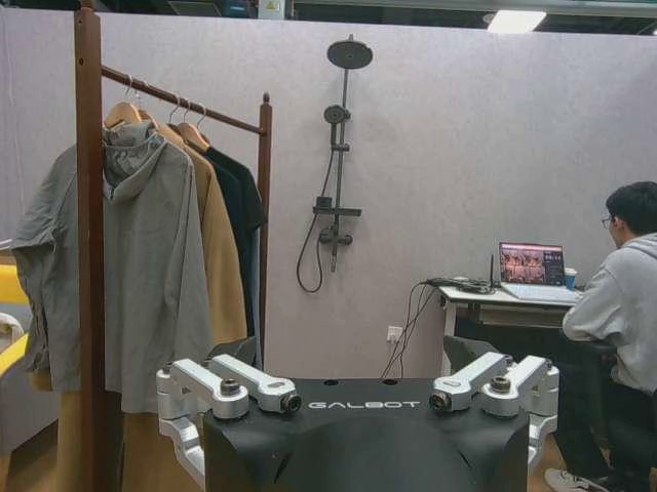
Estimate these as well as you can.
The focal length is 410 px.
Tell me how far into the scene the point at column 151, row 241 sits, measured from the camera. Somewhere near 936 millimeters.
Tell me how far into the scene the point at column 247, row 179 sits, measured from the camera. Somewhere near 1114 millimeters.
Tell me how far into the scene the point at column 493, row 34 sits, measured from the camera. Somewhere near 2196 millimeters.
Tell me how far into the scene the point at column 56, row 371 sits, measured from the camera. Somewhere near 1028 millimeters.
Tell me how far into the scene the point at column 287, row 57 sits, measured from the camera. Somewhere near 2327 millimeters.
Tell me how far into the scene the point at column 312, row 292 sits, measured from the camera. Somewhere near 2455 millimeters.
